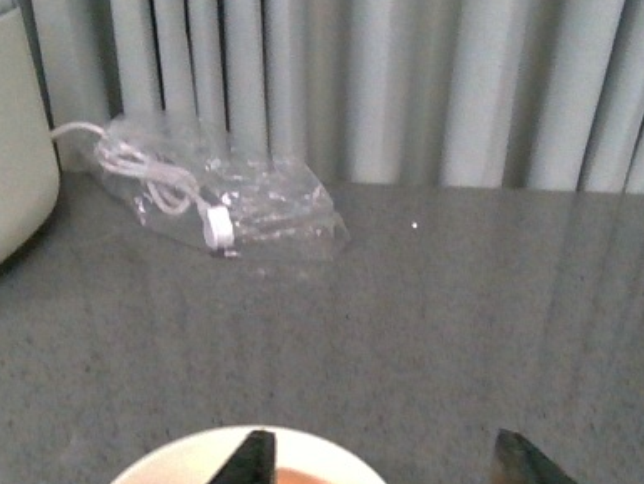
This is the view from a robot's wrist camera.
Tell me the distance from the camera to the spot at x=634, y=59.

58.1 cm.

What's the depth to the spot at x=407, y=96?

62.3 cm.

Please verify whether the lens is less than 20 cm from the spot at x=567, y=329. Reply YES or NO.

NO.

What's the distance from my viewpoint to the spot at x=263, y=159?

54.9 cm.

What's the camera's distance to the spot at x=151, y=198?

54.9 cm.

Estimate the distance from the camera to the spot at x=636, y=225.

56.7 cm.

